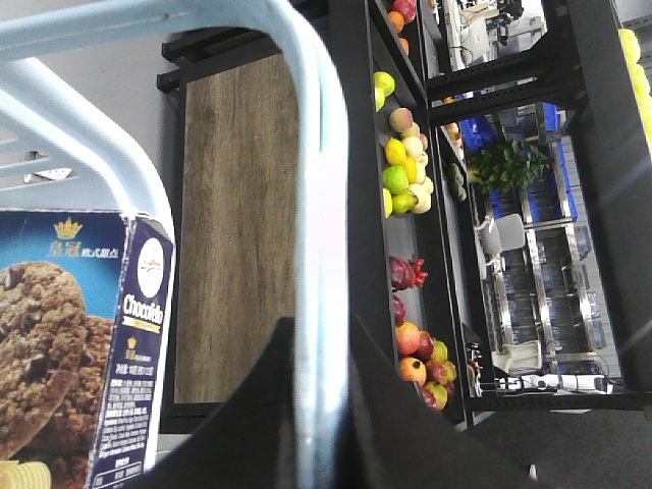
Q1. Can you tell how much farther the camera is from point [333, 86] than from point [311, 288] (cm)?
A1. 2.1

Q2. Which is closer: point [397, 62], point [612, 32]?
A2. point [612, 32]

Q3. How far from the camera would you say point [201, 255] is (cm)?
A3. 138.0

Q4. Not the pixel distance, the real one: how far is point [612, 32] from point [333, 86] (cm)?
A4. 152.2

Q5. I want to know how far point [311, 288] is from point [282, 402]. (in cm)
A5. 1.9

